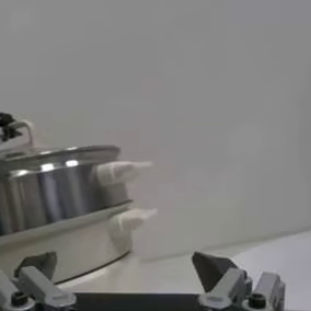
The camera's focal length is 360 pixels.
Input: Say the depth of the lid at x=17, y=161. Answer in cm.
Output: About 36.2 centimetres from the camera.
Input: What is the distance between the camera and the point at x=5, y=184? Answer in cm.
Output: Somewhere near 35.1 centimetres.
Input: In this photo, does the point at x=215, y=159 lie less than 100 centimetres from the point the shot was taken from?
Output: Yes.
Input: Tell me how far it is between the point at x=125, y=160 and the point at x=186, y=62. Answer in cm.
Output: The distance is about 24.7 centimetres.
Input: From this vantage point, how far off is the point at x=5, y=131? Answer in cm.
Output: About 46.3 centimetres from the camera.
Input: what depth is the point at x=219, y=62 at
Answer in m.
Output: I'd say 0.782 metres.
